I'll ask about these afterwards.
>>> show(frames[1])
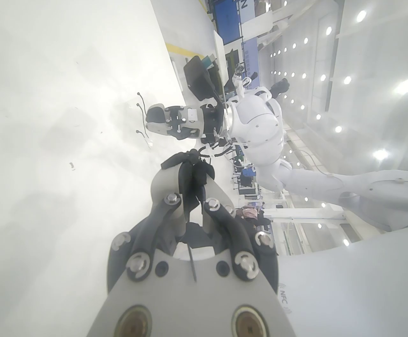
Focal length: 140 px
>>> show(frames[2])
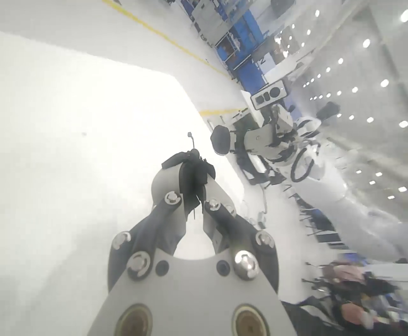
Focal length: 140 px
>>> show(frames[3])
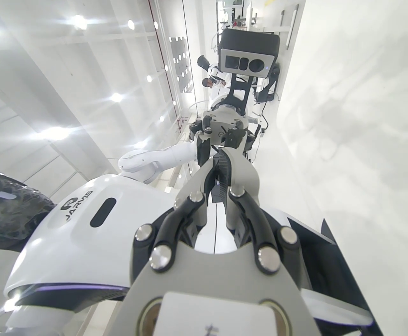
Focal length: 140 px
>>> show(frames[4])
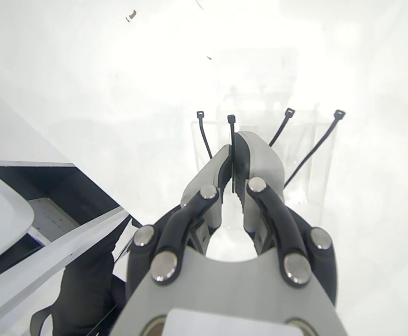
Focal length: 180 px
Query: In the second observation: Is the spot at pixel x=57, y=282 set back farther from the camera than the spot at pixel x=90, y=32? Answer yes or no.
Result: No.
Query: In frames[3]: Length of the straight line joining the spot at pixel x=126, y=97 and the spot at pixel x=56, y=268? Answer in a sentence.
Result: distance from the spot at pixel x=126, y=97 to the spot at pixel x=56, y=268 is roughly 5608 millimetres
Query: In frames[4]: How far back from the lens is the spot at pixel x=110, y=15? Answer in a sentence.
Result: The estimated depth of the spot at pixel x=110, y=15 from the camera is 149 millimetres.
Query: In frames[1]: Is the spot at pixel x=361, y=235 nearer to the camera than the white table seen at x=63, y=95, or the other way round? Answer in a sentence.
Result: Between the white table seen at x=63, y=95 and the spot at pixel x=361, y=235, the one that comes first in depth is the white table seen at x=63, y=95.
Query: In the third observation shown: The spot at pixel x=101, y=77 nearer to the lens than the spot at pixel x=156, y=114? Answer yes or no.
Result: Yes.
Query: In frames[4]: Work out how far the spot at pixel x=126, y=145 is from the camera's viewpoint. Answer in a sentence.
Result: Relative to the camera, the spot at pixel x=126, y=145 sits at a depth of 214 millimetres.
